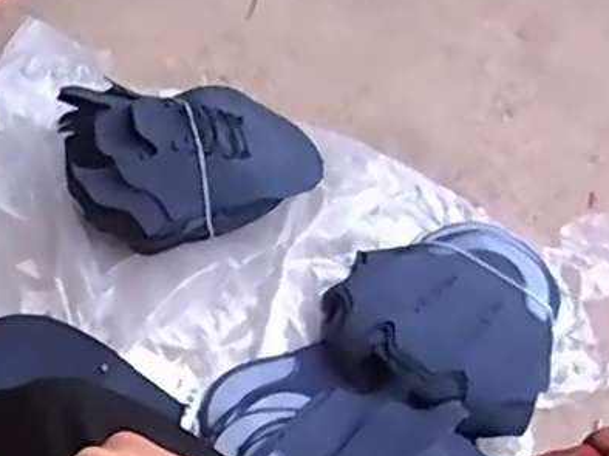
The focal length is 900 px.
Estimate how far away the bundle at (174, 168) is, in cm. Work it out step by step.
Opposite edges: (65, 168), (323, 168)
True size ≈ 28.0 cm
Size in pixels = 323 - 65 = 258 px
Depth = focal length · true size / size in pixels = 900 · 28.0 / 258 = 97.7 cm
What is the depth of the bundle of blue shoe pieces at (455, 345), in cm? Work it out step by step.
Opposite edges: (320, 334), (554, 335)
True size ≈ 25.0 cm
Size in pixels = √((554 - 320)² + (335 - 334)²) = 234 px
Depth = focal length · true size / size in pixels = 900 · 25.0 / 234 = 96.2 cm
